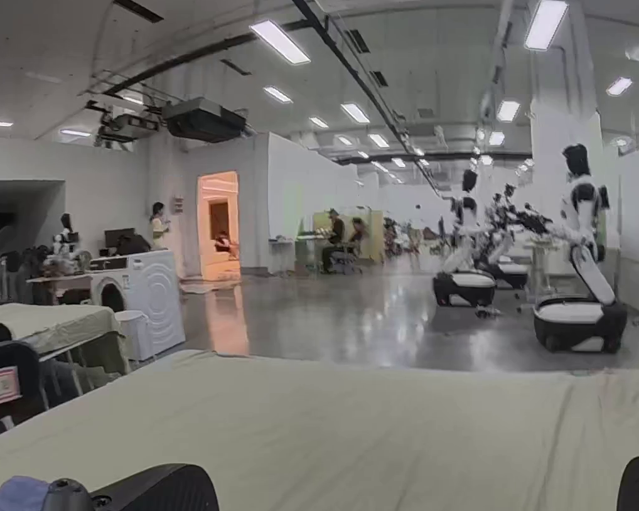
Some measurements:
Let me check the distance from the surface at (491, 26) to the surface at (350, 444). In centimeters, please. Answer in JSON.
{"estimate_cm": 772}

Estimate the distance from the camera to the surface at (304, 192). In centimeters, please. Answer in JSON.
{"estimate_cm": 879}

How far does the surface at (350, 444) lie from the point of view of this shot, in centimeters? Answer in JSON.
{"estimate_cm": 69}

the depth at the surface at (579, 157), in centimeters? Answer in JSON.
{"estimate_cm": 205}

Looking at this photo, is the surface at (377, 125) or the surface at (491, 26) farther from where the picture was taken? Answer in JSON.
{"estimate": "surface at (377, 125)"}

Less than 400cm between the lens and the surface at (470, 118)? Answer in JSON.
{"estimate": false}

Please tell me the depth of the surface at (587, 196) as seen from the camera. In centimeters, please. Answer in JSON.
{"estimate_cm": 190}

